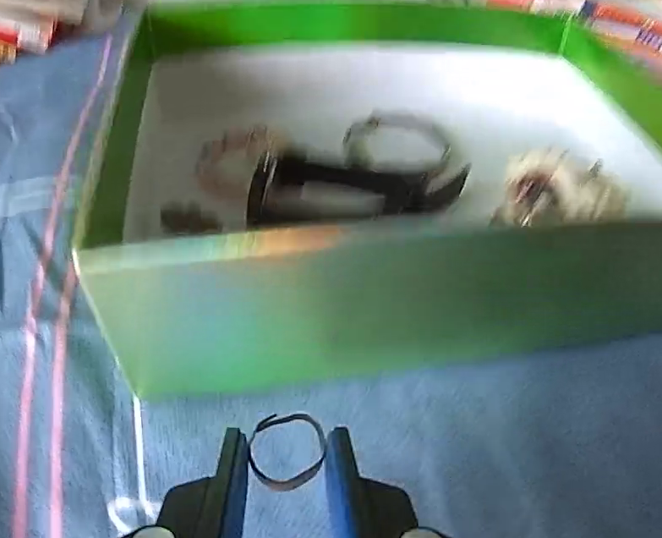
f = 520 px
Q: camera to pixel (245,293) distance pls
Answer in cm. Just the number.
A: 13.7
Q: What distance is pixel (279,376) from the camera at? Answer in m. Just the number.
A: 0.173
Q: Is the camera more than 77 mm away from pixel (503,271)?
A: yes
